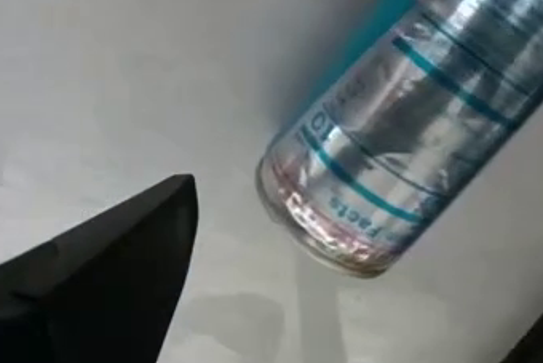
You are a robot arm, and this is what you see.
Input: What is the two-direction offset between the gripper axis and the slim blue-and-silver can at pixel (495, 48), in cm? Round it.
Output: right 3 centimeters; up 3 centimeters
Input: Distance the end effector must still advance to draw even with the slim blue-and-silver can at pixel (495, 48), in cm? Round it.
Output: 2 centimeters
